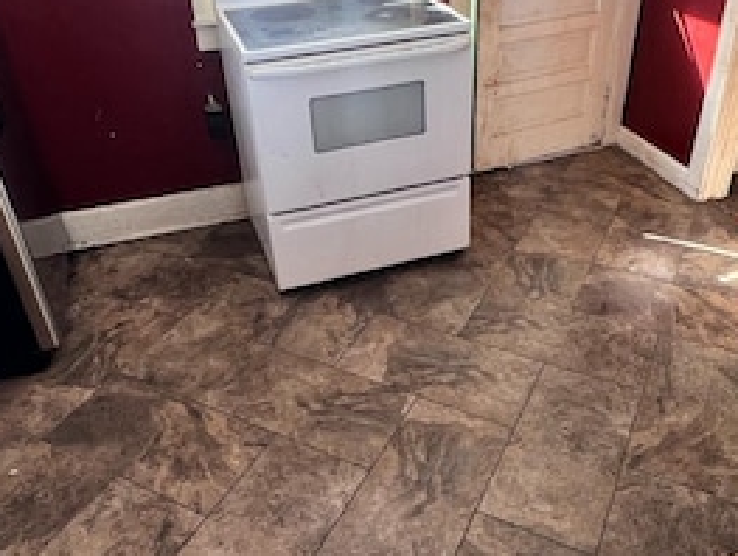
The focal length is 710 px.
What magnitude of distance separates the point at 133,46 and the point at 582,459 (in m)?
1.98

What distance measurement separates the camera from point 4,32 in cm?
229

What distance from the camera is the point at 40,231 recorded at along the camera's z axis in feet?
7.38

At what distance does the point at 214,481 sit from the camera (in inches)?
72.5

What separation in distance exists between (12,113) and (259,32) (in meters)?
0.81

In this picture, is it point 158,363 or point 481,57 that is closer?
point 158,363

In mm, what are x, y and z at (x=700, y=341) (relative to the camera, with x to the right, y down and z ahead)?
(1039, 187, 2156)

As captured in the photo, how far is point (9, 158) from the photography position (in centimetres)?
204

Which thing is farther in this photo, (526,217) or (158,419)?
(526,217)

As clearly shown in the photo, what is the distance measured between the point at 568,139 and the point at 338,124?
1.50 metres

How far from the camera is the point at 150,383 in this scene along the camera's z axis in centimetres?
214

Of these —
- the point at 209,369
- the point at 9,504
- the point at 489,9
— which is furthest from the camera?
the point at 489,9

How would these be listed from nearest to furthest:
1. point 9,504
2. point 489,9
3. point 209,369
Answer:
1. point 9,504
2. point 209,369
3. point 489,9

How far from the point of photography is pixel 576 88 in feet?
10.1

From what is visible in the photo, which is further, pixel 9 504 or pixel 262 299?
pixel 262 299

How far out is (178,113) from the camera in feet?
8.65

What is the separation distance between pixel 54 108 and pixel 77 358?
0.89 meters

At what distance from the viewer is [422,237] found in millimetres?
2457

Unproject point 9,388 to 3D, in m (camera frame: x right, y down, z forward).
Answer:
(-1.03, 0.31, 2.15)

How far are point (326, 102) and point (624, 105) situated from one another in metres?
1.76

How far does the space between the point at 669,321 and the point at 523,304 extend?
0.47 m

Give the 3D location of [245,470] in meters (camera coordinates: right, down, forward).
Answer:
(-0.31, 0.48, 1.86)

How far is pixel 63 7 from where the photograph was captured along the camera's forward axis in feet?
7.61
